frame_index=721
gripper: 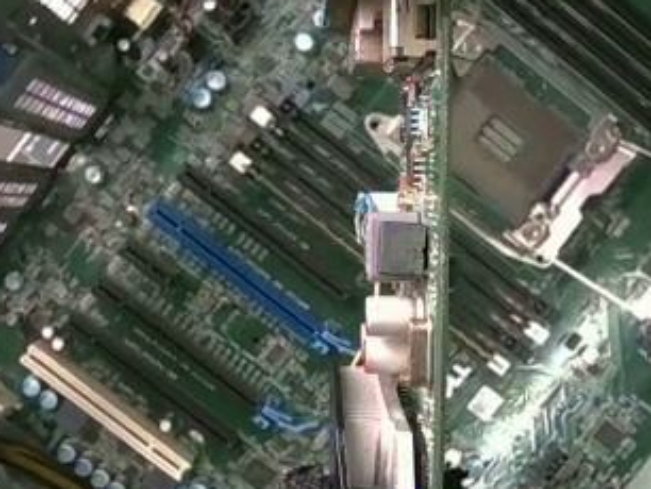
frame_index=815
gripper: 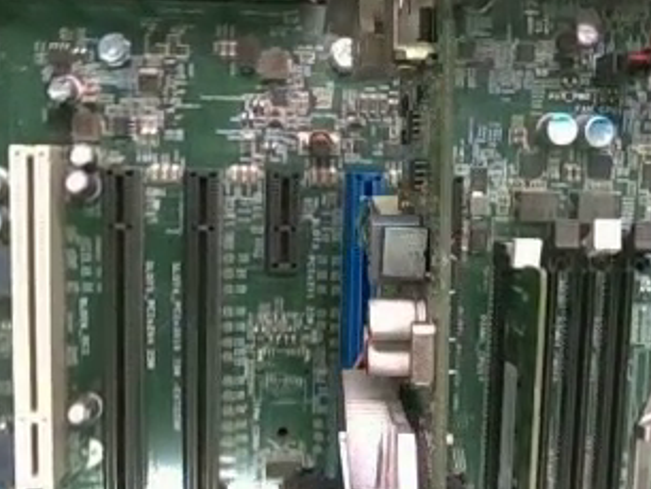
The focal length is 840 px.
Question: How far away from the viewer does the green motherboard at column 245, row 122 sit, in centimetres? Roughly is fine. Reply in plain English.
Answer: The camera is 22cm from the green motherboard at column 245, row 122.

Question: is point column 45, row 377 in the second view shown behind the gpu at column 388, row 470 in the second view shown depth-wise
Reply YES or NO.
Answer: YES.

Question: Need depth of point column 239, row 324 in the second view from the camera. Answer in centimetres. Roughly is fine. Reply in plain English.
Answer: 22cm.

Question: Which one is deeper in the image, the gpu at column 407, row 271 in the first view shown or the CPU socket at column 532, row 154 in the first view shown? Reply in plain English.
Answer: The CPU socket is deeper.

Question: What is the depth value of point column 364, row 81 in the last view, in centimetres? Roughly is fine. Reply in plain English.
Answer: The depth is 22cm.

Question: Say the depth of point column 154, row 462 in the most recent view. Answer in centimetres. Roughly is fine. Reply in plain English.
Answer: It's about 22cm away.

